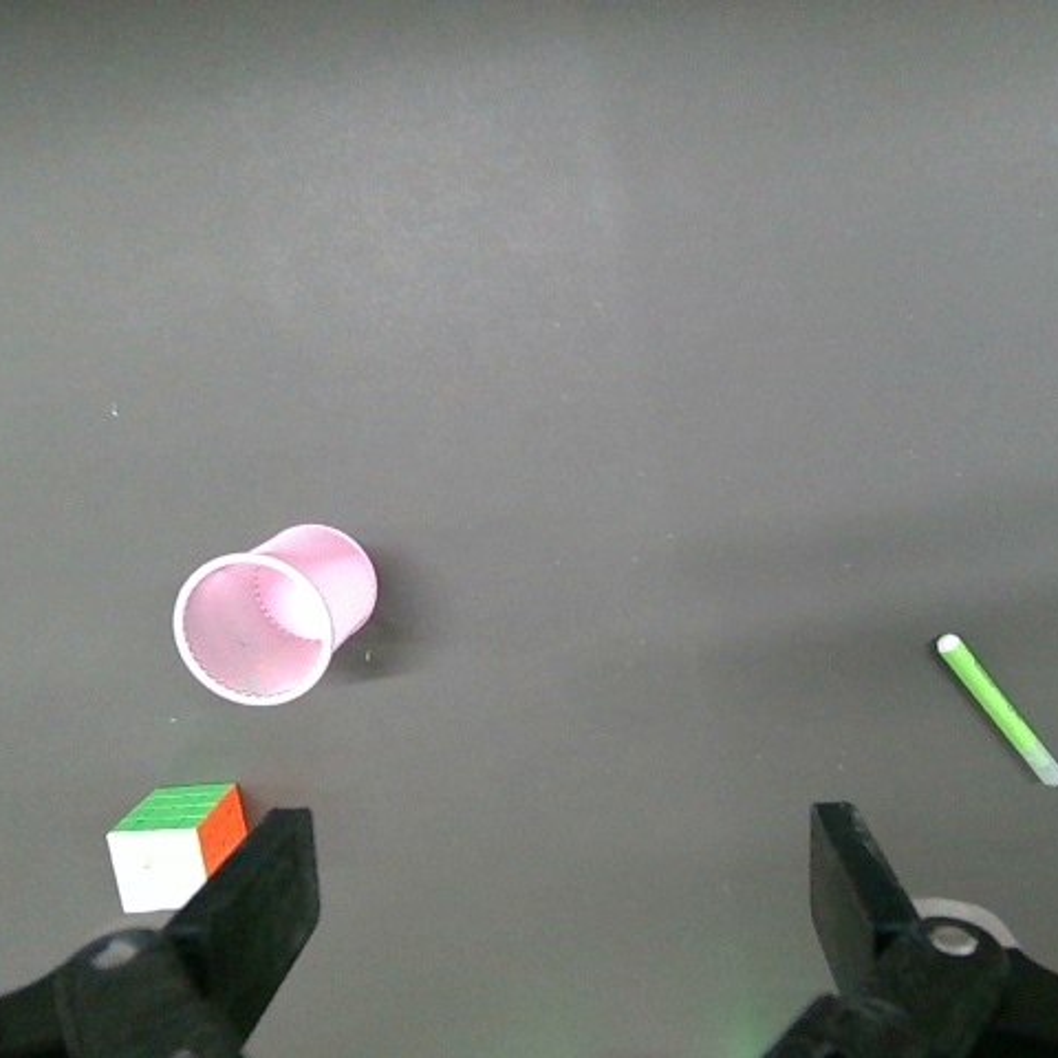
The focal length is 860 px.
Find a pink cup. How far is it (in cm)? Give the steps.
Location: (263, 618)
Edges: (185, 663), (373, 570)
Size in pixels = √((373 − 185)² + (663 − 570)²) = 210 px
Actual size ≈ 12.5 cm
Depth = focal length × actual size ÷ size in pixels = 860 × 12.5 ÷ 210 = 51.2 cm
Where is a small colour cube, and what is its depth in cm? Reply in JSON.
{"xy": [179, 836], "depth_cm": 55.1}
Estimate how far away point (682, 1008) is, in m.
0.640
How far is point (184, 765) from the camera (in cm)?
60.7
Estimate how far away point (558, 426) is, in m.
0.546
